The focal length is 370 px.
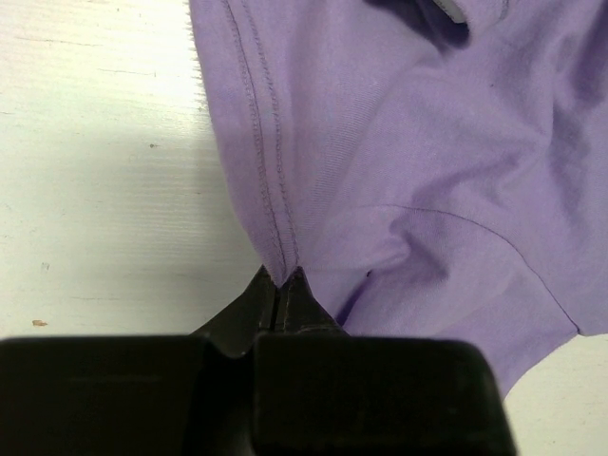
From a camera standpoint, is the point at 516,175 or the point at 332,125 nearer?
the point at 332,125

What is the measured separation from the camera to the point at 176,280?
0.589 ft

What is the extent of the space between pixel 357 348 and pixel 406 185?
0.147 metres

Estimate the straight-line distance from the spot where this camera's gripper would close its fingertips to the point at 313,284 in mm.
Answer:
24

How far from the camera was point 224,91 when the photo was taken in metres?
0.140

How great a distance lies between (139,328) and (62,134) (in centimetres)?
9.5

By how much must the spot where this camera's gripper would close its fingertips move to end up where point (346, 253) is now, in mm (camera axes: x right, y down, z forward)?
(28, -7, 19)

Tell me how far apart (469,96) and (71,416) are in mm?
179

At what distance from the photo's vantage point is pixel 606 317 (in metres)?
0.211

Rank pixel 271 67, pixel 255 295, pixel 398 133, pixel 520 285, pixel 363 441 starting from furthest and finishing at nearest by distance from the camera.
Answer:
pixel 520 285 > pixel 398 133 > pixel 271 67 > pixel 255 295 > pixel 363 441

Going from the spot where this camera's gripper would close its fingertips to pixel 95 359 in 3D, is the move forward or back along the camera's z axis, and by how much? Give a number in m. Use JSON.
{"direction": "back", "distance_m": 0.116}

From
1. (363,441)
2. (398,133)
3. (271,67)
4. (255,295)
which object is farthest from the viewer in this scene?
(398,133)

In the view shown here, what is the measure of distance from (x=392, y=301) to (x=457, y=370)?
14.2cm

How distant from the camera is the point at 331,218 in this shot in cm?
16.2

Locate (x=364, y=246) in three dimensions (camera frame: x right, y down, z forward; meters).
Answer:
(0.031, 0.007, 0.171)

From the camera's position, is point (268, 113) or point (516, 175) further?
point (516, 175)

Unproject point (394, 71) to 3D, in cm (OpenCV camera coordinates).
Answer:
(4.0, -6.5, 15.1)

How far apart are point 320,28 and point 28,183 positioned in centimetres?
13.7

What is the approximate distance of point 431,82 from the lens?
0.159 metres

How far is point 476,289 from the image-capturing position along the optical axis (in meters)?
0.176

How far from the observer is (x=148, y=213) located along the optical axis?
6.63 inches

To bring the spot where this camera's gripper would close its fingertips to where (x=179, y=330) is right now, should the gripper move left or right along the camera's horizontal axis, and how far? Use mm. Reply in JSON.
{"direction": "left", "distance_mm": 54}

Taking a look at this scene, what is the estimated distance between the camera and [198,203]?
170mm

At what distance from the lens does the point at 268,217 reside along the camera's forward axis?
0.486 feet

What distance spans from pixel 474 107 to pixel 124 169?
15.6 centimetres

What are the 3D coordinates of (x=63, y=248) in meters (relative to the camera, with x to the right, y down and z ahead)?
(-0.106, 0.008, 0.168)

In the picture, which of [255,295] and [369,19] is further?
[369,19]
